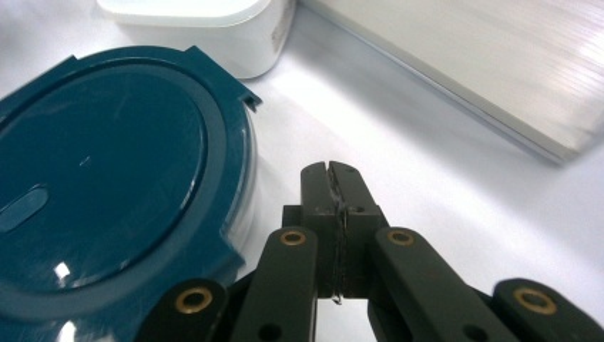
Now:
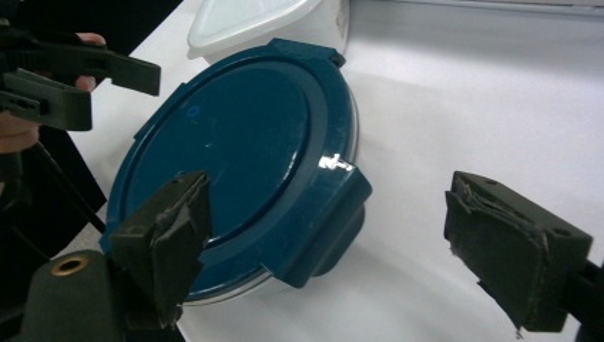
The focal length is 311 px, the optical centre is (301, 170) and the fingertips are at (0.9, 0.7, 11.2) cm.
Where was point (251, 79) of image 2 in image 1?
[155, 89]
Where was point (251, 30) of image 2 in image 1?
[175, 18]
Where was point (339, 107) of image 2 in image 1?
[231, 181]
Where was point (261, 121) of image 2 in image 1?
[151, 153]
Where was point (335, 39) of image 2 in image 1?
[267, 53]
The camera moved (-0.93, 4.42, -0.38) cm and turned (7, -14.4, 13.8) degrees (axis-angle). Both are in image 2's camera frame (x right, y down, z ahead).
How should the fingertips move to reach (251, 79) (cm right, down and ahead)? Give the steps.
Same point in image 1: (155, 89)
Lens distortion: small
Without the rotation = (155, 89) rotated by (-7, 14.4, -13.8) degrees = (234, 158)
Parallax in y = 158 - 79 = 79 px
Pixels from centre = 158 - 170 = -12 px
Depth = (focal length * move down - pixels from centre * move ahead) / parallax = (311 * 4.42 - (-12) * (-0.38)) / 79 = (1374.62 - 4.56) / 79 = 1370.06 / 79 = 17.3 cm
Right of the camera = (x - centre x) * depth / focal length = (251 - 301) * 17.3 / 311 = -2.8 cm
Down from the camera = (y - centre y) * depth / focal length = (79 - 170) * 17.3 / 311 = -5.1 cm
Offset = (right, down, depth) - fingertips = (-2.8, -5.1, 17.3) - (0.9, 0.7, 11.2) = (-3.7, -5.8, 6.1) cm
Between the fingers? no
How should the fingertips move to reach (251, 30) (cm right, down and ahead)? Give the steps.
Same point in image 1: (175, 18)
Lens distortion: small
Without the rotation = (175, 18) rotated by (-7, 14.4, -13.8) degrees = (238, 93)
Parallax in y = 93 - 30 = 63 px
Pixels from centre = 93 - 170 = -77 px
Depth = (focal length * move down - pixels from centre * move ahead) / parallax = (311 * 4.42 - (-77) * (-0.38)) / 63 = (1374.62 - 29.26) / 63 = 1345.36 / 63 = 21.4 cm
Right of the camera = (x - centre x) * depth / focal length = (251 - 301) * 21.4 / 311 = -3.4 cm
Down from the camera = (y - centre y) * depth / focal length = (30 - 170) * 21.4 / 311 = -9.6 cm
Offset = (right, down, depth) - fingertips = (-3.4, -9.6, 21.4) - (0.9, 0.7, 11.2) = (-4.3, -10.3, 10.2) cm
Between the fingers? no
